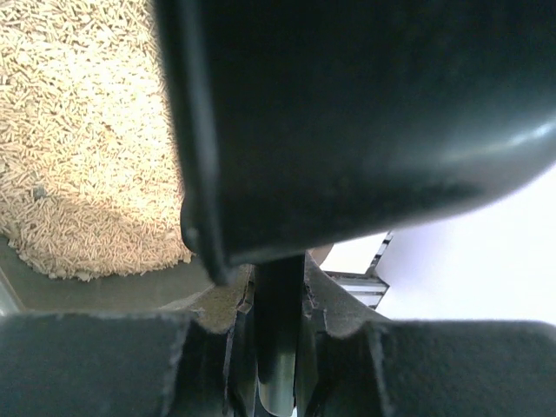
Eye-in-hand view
distance from the slotted scoop near (347,112) to the litter near (78,130)? No need to be exact. Answer: About 23 cm.
distance from the spot at (118,125) to the spot at (241,274)? No need to be exact. Answer: About 17 cm.
distance from the spot at (165,124) to the spot at (269,271)? No need to be exact. Answer: About 19 cm.
distance from the spot at (16,174) to the spot at (476,297)? No need to be exact. Answer: About 59 cm.
Quick one: depth of the spot at (476,297)? No need to be exact. Answer: About 52 cm.
Estimate the camera's range to the slotted scoop near (347,112). No need to be exact. Answer: About 5 cm.
